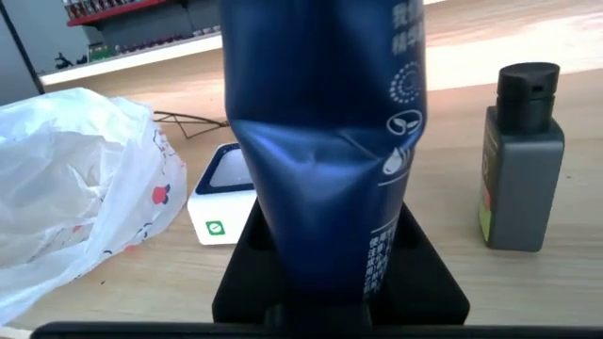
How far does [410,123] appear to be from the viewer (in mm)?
50

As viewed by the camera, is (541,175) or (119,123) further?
(119,123)

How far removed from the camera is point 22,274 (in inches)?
13.74

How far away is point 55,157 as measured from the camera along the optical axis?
1.431ft

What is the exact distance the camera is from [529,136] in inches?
7.91

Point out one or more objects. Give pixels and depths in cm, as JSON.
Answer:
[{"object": "tube", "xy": [325, 140], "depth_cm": 5.1}, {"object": "grey bottle", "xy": [521, 160], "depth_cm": 20.2}]

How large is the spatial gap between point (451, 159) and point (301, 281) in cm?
37.0

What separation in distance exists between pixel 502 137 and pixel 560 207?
0.455 feet

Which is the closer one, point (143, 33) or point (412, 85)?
point (412, 85)

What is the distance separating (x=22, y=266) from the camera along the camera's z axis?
1.193 feet

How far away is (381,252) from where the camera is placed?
63 millimetres

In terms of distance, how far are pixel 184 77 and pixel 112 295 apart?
478mm

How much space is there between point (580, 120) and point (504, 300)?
320mm

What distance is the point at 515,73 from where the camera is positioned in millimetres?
197

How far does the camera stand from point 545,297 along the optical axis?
0.220 m

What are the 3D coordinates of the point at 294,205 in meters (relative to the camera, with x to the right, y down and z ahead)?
(-0.001, 0.007, 0.056)

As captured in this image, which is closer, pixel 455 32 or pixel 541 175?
pixel 541 175

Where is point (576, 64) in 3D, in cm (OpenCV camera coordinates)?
(40.9, -15.4, 45.8)
